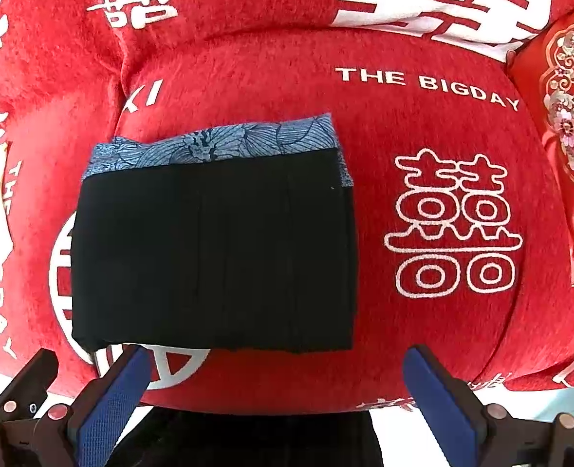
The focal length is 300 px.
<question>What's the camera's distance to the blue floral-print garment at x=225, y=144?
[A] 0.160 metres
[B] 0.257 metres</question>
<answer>[B] 0.257 metres</answer>
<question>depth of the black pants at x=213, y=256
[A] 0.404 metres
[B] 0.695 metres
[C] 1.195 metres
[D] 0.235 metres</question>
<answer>[D] 0.235 metres</answer>
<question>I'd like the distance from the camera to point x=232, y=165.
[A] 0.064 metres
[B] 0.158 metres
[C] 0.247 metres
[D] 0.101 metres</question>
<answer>[C] 0.247 metres</answer>
